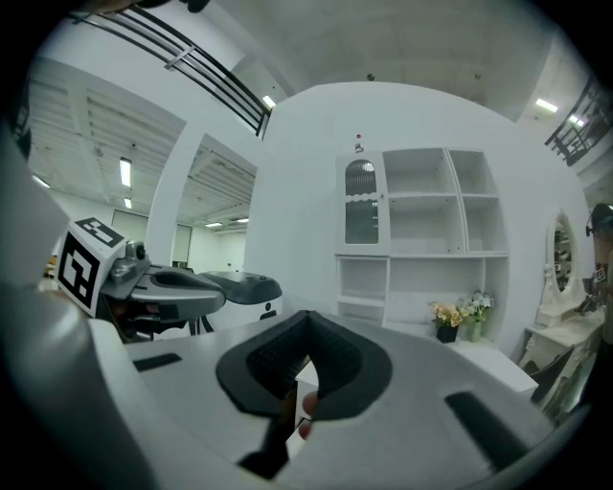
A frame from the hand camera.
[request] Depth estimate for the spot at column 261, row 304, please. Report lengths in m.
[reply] 0.802 meters or so.
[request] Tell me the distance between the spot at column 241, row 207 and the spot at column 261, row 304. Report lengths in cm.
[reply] Just about 368.8 centimeters.
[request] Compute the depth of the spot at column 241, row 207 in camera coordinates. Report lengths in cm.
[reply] I'd say 385.6 centimeters.
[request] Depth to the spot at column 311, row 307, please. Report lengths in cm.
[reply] 111.2 centimeters from the camera.
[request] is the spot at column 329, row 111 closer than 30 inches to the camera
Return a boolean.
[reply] false
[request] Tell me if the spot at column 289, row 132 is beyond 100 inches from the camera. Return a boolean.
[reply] false
